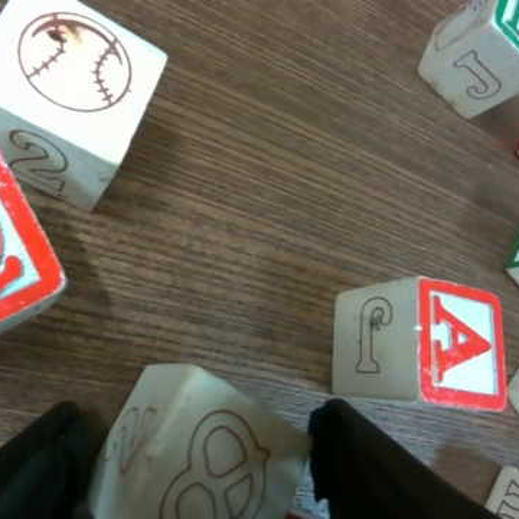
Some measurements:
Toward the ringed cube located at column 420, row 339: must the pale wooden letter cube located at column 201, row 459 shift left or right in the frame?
Right.
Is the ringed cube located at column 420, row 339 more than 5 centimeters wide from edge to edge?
Nope.
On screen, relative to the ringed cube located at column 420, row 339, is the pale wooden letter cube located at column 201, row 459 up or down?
Down.
